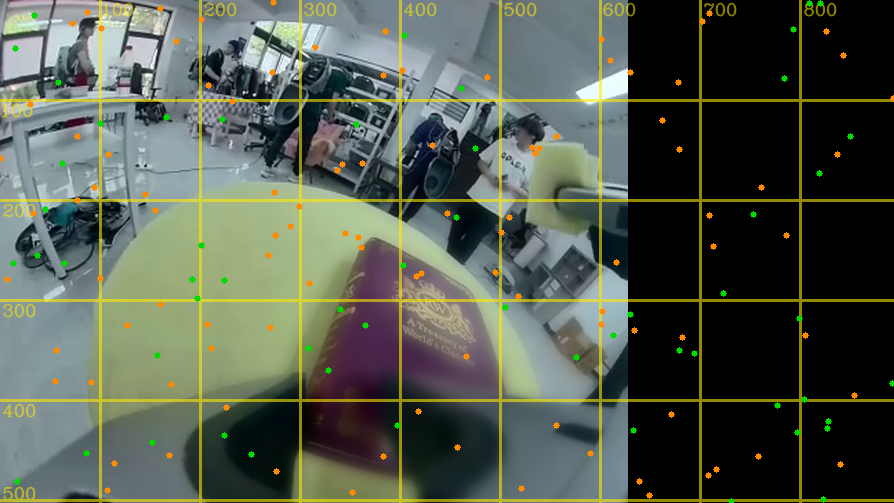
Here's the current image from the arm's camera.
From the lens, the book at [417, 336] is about 14 centimetres away.
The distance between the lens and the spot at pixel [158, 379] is 10 centimetres.
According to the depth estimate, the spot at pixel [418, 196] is 222 centimetres from the camera.
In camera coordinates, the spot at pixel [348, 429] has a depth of 8 centimetres.
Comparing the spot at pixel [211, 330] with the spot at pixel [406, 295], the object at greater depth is the spot at pixel [406, 295].
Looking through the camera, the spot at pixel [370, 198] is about 302 centimetres away.
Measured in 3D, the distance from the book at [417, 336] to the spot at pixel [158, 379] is 18 centimetres.
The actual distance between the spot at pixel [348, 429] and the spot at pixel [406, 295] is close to 13 centimetres.
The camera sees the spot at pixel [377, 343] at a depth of 13 centimetres.
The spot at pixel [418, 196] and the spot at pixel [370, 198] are 90 centimetres apart.
